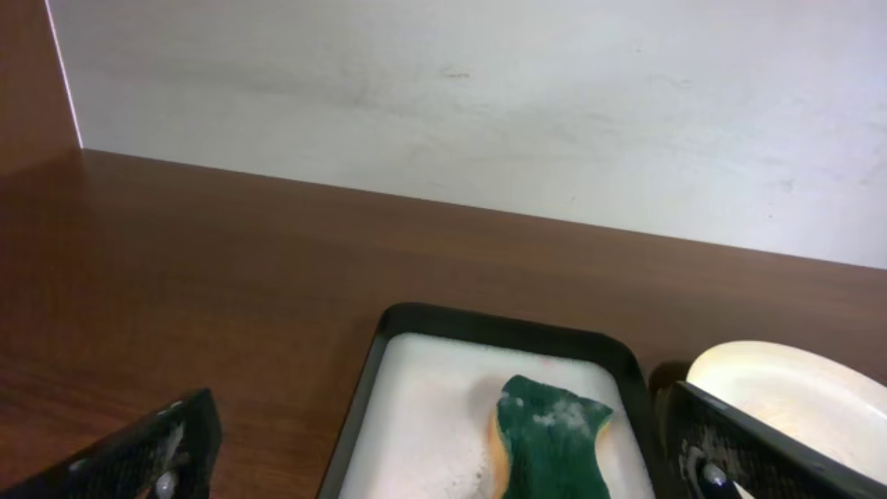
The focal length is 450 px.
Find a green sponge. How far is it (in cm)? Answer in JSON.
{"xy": [546, 422], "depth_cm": 26.5}
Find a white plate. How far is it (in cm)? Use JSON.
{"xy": [793, 388], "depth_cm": 34.0}
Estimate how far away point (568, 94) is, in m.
0.518
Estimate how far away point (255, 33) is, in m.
0.532
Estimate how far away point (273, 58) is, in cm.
54.2
